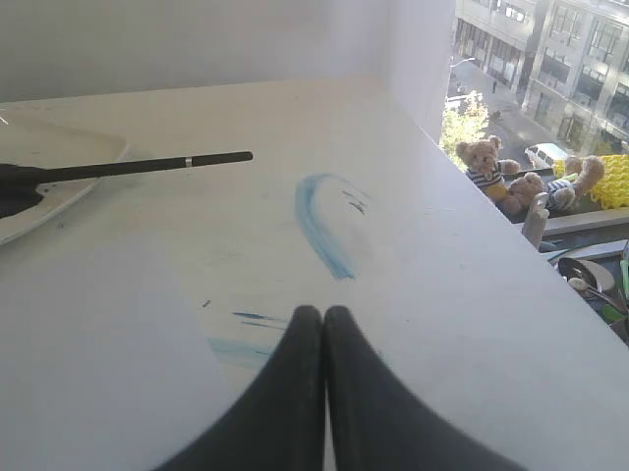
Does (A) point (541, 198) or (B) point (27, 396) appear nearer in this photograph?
(B) point (27, 396)

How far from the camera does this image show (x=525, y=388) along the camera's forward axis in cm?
28.9

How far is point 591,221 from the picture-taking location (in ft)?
4.356

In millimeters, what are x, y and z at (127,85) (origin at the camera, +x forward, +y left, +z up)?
(719, 275, 190)

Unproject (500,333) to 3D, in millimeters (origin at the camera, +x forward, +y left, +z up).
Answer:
(323, -124, -78)

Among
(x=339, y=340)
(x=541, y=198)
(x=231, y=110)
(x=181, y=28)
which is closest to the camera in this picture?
(x=339, y=340)

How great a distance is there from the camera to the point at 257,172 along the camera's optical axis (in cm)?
49.4

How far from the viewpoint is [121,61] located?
0.698 metres

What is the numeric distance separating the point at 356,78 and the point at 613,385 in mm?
528

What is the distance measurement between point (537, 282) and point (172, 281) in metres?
0.271

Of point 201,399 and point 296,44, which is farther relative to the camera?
point 296,44

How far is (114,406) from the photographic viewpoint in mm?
280

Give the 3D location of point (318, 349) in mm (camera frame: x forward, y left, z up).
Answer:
(100, -1, -28)

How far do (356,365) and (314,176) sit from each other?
40.4cm

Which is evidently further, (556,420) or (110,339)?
(110,339)

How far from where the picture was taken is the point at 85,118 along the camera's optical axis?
0.603 metres

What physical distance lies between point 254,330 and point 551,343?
0.194 meters

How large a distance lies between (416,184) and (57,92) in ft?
1.795

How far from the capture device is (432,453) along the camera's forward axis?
6.1 centimetres

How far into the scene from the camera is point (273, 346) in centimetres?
31.3

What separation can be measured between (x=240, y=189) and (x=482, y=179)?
1.177m

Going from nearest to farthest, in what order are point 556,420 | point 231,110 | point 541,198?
point 556,420 < point 231,110 < point 541,198

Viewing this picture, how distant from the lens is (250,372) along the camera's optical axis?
298 millimetres
